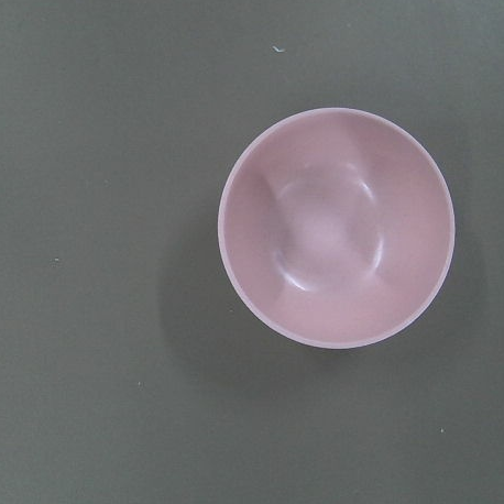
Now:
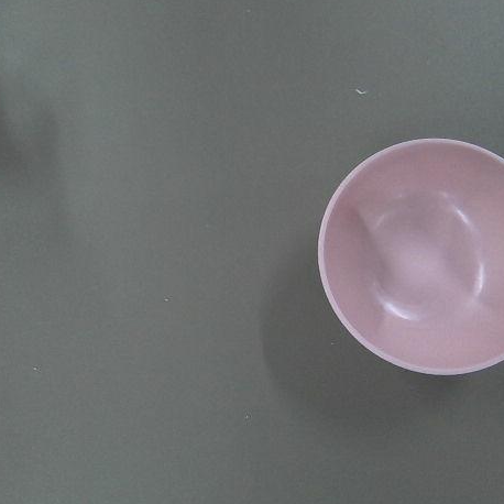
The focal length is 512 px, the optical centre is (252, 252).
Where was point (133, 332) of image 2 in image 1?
[18, 293]
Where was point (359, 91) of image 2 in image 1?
[276, 49]
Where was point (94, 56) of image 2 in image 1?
out of view
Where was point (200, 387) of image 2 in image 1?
[90, 353]
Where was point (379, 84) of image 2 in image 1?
[296, 42]
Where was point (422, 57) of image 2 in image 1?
[342, 19]
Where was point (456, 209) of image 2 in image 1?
[362, 182]
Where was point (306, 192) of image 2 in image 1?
[213, 152]
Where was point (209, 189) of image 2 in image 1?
[108, 142]
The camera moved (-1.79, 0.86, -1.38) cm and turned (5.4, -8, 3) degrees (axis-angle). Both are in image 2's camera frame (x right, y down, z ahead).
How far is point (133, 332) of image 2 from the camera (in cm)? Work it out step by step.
In image 1: (18, 293)
Lens distortion: small
Corrected for the turn = (18, 293) rotated by (-5.4, 8, -3) degrees = (101, 349)
Shift in x = 101 - 133 = -32 px
Pixels from centre = 101 - 252 = -151 px
Depth = (focal length · move right - pixels from centre · move ahead) / shift = (512 · (-1.79) - (-151) · (-1.38)) / (-32) = (-916.48 - 208.38) / (-32) = -1124.86 / (-32) = 35.2 cm
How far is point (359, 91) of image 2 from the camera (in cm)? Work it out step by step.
In image 1: (276, 49)
Lens distortion: small
Corrected for the turn = (276, 49) rotated by (-5.4, 8, -3) degrees = (337, 98)
Shift in x = 337 - 359 = -22 px
Pixels from centre = 337 - 252 = 85 px
Depth = (focal length · move right - pixels from centre · move ahead) / shift = (512 · (-1.79) - 85 · (-1.38)) / (-22) = (-916.48 - (-117.3)) / (-22) = -799.18 / (-22) = 36.3 cm
